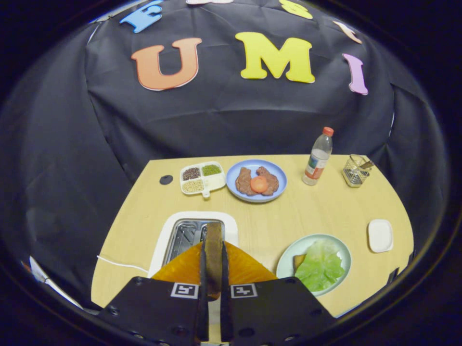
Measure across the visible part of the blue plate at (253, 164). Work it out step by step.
True size ≈ 20.8 cm
Opposite edges: (226, 180), (287, 180)
Apparent size = 287 − 226 = 61 px
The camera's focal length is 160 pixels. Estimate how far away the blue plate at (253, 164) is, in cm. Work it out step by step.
Depth = focal length × true size ÷ apparent size = 160 × 20.8 ÷ 61 = 54.6 cm
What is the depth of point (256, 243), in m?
0.335
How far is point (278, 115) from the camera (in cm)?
63.8
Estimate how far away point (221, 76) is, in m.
0.529
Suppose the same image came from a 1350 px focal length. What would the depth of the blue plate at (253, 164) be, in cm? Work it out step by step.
Depth = focal length × true size ÷ apparent size = 1350 × 20.8 ÷ 61 = 460.3 cm
